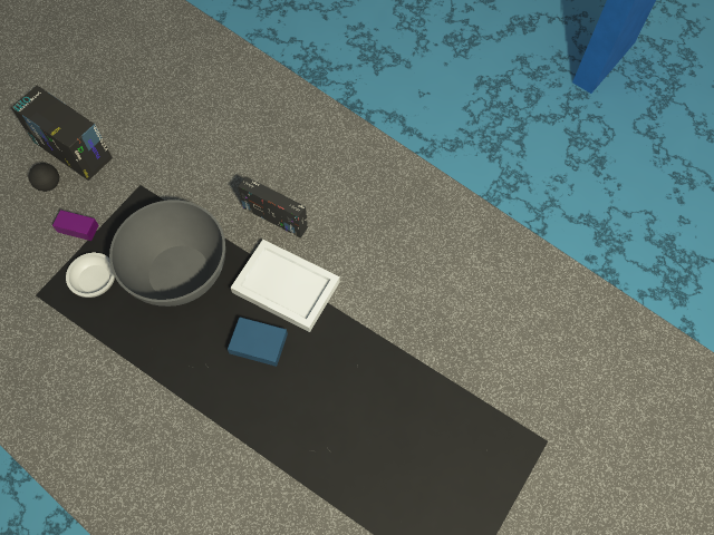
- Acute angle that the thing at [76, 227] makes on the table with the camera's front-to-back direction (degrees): 76
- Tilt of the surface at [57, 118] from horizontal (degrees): 0
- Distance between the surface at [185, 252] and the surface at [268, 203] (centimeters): 13.2
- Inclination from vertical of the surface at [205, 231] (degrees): 25
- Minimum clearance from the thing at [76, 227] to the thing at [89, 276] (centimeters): 2.7
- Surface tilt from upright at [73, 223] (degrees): 88
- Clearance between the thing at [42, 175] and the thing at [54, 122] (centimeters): 1.8
